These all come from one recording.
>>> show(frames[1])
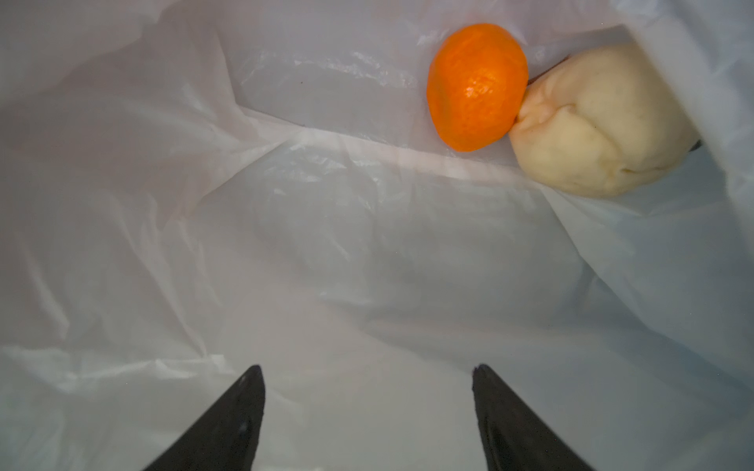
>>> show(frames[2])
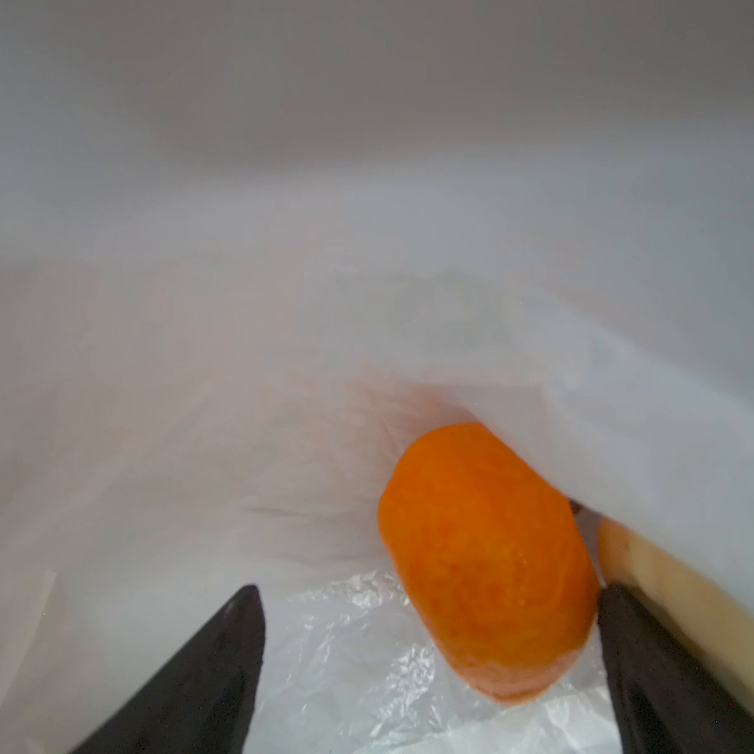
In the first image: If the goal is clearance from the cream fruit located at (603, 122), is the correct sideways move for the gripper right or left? left
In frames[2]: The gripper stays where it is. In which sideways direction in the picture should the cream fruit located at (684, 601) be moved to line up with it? left
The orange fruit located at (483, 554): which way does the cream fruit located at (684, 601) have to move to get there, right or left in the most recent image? left
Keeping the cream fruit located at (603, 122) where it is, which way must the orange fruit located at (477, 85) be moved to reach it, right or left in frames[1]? right
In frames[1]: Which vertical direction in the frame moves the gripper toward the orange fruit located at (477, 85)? up
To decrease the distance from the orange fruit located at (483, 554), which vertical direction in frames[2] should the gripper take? up
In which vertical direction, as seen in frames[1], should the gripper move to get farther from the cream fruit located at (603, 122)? down
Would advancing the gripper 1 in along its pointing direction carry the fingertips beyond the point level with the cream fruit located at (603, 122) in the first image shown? no
